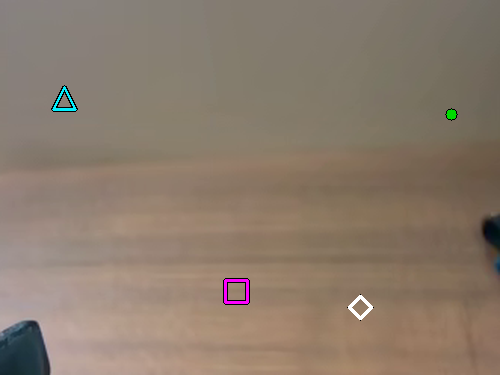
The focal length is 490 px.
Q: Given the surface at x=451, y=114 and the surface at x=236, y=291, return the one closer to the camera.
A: The surface at x=236, y=291 sits closer.
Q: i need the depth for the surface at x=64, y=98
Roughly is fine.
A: Estimated at 0.66 m.
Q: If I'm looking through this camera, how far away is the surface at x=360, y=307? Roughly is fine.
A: Roughly 0.37 m from the viewpoint.
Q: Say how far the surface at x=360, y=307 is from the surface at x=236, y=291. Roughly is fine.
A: Somewhere around 0.10 m.
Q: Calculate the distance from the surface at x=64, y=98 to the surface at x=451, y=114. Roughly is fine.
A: Close to 0.49 m.
